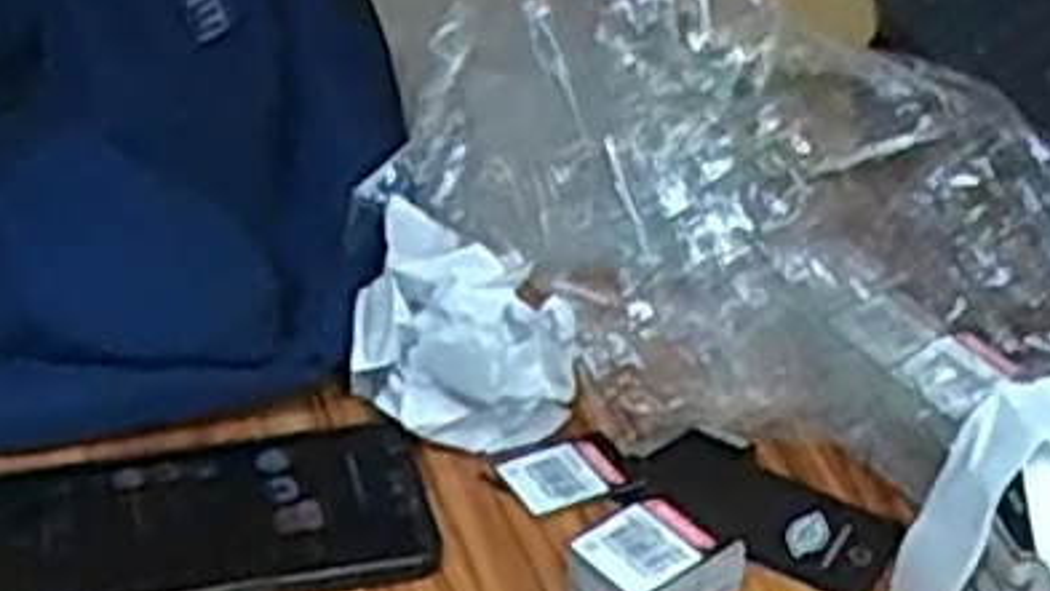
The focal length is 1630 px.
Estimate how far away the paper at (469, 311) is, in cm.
62.2
